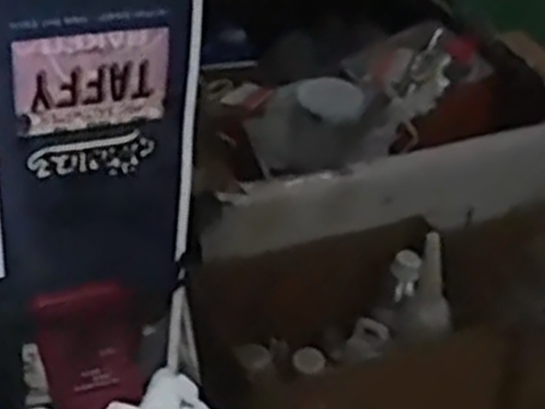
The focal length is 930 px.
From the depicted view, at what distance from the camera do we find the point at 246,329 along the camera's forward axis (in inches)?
61.50

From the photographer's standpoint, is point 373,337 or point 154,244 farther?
point 373,337

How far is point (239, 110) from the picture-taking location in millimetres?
1792

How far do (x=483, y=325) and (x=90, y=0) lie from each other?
1.093m

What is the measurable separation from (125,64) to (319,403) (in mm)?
997

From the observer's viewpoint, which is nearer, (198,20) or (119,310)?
(198,20)

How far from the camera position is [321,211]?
60.85 inches

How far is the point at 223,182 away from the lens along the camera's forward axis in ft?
4.573

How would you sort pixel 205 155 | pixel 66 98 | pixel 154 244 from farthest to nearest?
pixel 205 155 > pixel 154 244 > pixel 66 98

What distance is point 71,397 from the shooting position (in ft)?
2.625

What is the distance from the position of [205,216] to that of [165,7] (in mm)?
860

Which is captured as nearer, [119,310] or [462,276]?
[119,310]

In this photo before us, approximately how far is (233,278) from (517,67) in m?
0.682

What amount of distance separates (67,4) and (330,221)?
1.006m

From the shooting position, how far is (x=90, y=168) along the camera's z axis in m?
0.674

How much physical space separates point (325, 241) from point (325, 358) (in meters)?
0.195

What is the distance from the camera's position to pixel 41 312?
73.5cm

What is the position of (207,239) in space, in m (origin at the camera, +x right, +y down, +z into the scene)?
(-0.106, 0.056, 1.496)

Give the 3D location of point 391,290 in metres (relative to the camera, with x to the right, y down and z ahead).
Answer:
(0.204, 0.148, 1.596)

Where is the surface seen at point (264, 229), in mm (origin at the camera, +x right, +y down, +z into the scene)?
(-13, 42, 1535)

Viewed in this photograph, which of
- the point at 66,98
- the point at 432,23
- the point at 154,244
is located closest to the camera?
the point at 66,98

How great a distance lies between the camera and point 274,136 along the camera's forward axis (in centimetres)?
163.2

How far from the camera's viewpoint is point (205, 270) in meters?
1.530
